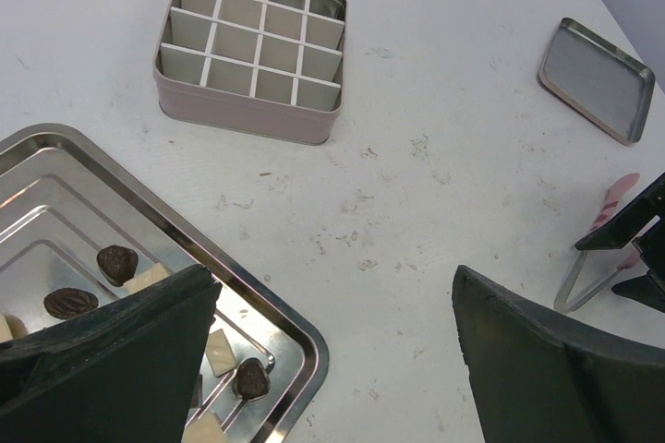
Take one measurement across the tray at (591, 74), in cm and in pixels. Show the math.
Real size ≈ 19.0 cm
Edges: (548, 49), (647, 113)
Size in the image = √((647 - 548)² + (113 - 49)²) = 118 px
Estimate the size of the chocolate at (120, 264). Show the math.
Real size ≈ 3.2 cm
Edges: (107, 246), (130, 278)
Size in the image = √((130 - 107)² + (278 - 246)²) = 39 px
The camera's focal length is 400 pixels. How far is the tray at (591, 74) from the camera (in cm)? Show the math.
Depth = focal length · real size / size in the image = 400 · 19.0 / 118 = 64.4 cm
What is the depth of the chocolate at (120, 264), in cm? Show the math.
Depth = focal length · real size / size in the image = 400 · 3.2 / 39 = 32.8 cm
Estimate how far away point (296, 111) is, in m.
0.389
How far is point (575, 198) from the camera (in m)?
0.525
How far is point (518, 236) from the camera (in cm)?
47.5
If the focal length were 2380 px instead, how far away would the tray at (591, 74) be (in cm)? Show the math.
Depth = focal length · real size / size in the image = 2380 · 19.0 / 118 = 383.2 cm
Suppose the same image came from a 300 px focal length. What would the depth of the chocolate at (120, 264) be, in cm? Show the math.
Depth = focal length · real size / size in the image = 300 · 3.2 / 39 = 24.6 cm
